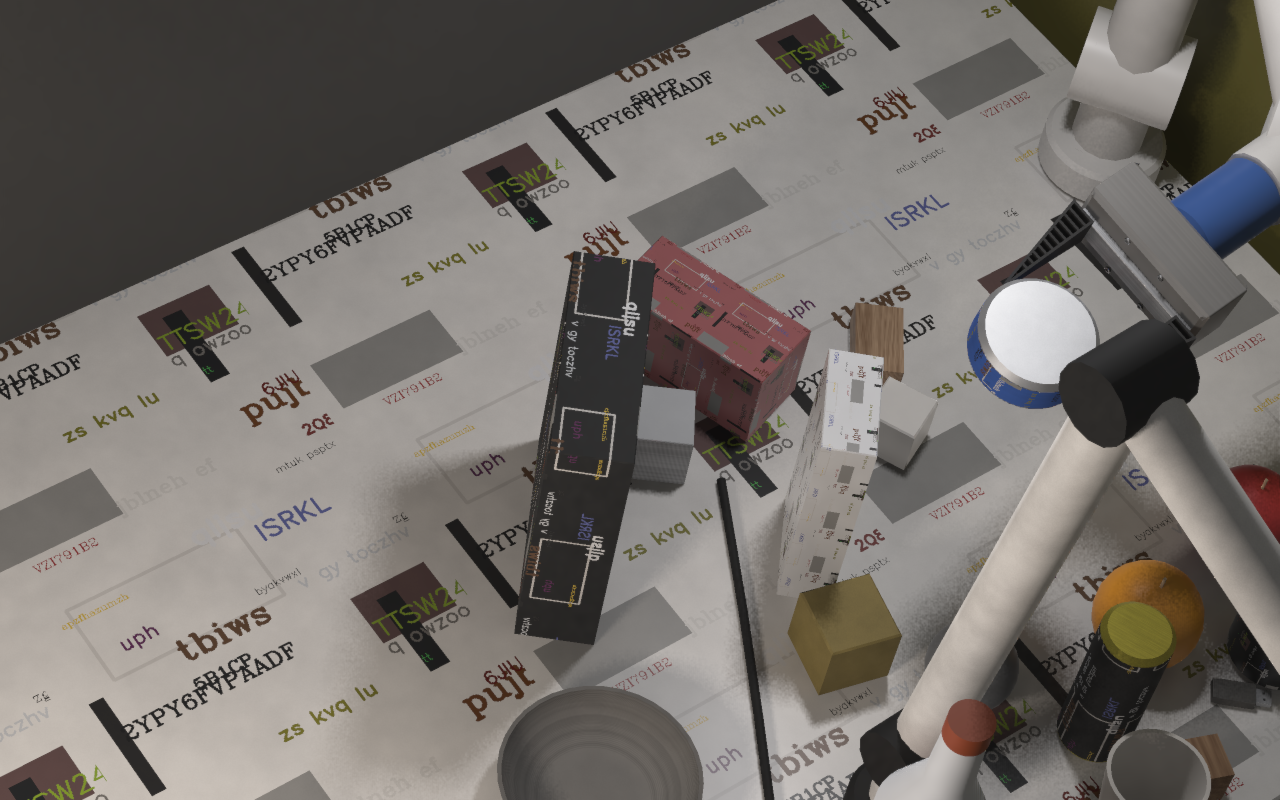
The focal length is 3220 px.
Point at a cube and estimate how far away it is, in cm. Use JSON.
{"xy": [903, 422], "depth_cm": 238.7}
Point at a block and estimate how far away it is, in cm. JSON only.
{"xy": [665, 434], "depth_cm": 234.1}
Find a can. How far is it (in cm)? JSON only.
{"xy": [1116, 679], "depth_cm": 219.3}
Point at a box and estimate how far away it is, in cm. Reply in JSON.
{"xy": [831, 472], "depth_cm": 220.7}
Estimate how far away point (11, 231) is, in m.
2.280
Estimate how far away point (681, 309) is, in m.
2.383
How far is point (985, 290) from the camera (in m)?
2.532
